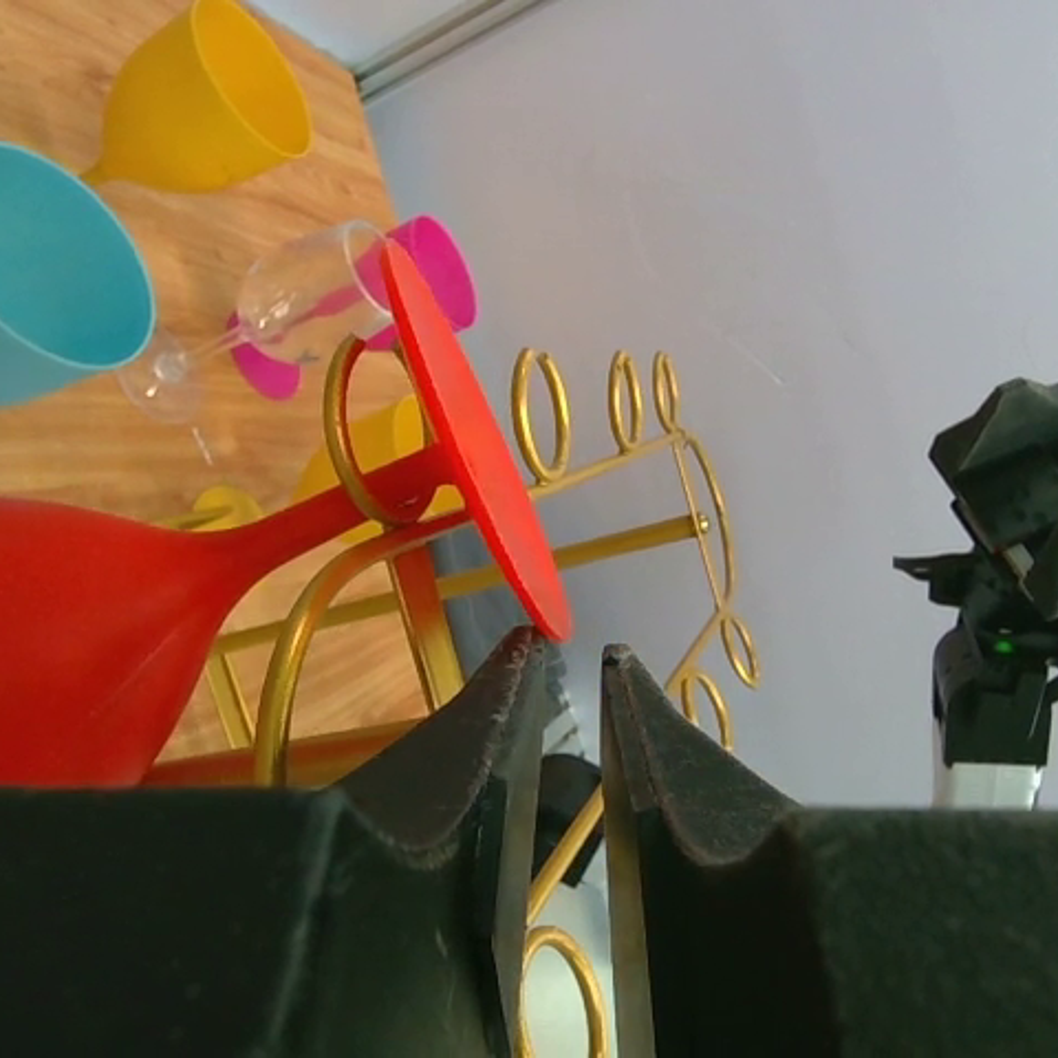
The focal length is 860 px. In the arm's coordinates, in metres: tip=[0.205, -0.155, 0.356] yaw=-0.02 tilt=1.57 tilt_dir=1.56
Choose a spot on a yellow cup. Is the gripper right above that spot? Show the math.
Yellow cup: at (208, 109)
Where the gripper would land: left of the picture
Gap right in the picture ≈ -0.036 m (as if seen from straight overhead; perspective puts the point's pixel right of the landing spot)
Gap up in the picture ≈ 0.351 m
Picture right, in the arm's axes = (cos(yaw), sin(yaw)) = (cos(-0.02), sin(-0.02)) = (1.000, -0.020)
Picture up, in the arm's axes = (-sin(yaw), cos(yaw)) = (0.020, 1.000)
Move = gap right · picture right + gap up · picture up = -0.036 · (1.000, -0.020) + 0.351 · (0.020, 1.000) = (-0.029, 0.352) m
Goal = tip + move = (0.205, -0.155) + (-0.029, 0.352) = (0.176, 0.197) m
Distance to move = √((-0.029)² + 0.352²) = 0.353 m
Lined up (within 0.02 m)? 0.353 ≥ 0.02, so no
